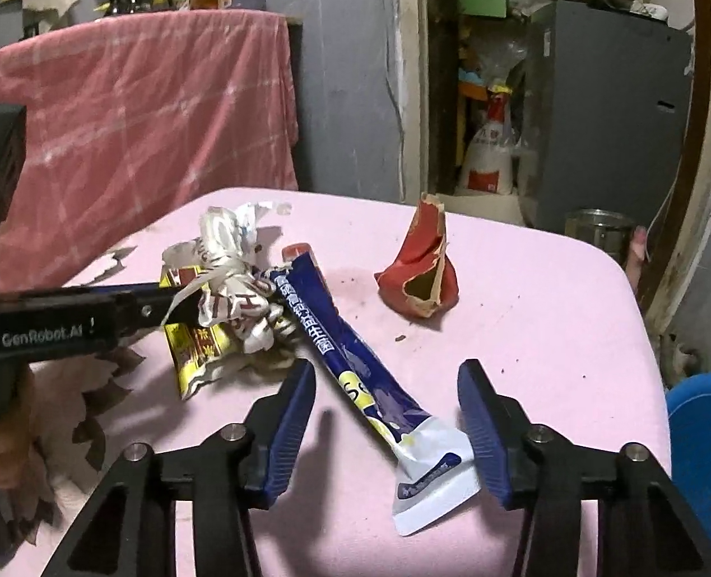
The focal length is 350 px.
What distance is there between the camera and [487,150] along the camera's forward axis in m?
1.40

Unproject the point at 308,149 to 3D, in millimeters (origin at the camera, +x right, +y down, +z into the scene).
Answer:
(-113, -323, 752)

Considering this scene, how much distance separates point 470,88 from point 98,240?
147.4 cm

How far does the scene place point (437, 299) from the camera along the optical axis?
17.3 cm

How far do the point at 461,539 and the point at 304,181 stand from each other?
2.667ft

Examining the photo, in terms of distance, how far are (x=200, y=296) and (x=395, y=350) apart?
0.326 ft

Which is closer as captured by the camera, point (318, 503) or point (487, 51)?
point (318, 503)

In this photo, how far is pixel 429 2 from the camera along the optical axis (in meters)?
0.53

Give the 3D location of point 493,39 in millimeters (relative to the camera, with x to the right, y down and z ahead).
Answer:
(674, -1259, 1297)

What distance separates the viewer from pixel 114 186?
0.31 m

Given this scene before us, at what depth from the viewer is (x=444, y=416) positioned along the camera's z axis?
0.14 meters

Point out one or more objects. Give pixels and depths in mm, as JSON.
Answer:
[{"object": "blue tube", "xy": [352, 357], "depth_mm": 132}]

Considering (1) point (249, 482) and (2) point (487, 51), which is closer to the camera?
(1) point (249, 482)

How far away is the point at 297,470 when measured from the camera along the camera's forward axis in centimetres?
12.1

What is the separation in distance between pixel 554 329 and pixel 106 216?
436 millimetres

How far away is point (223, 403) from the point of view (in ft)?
0.49

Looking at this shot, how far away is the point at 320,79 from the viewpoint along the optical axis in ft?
2.10

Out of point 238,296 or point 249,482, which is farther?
point 238,296
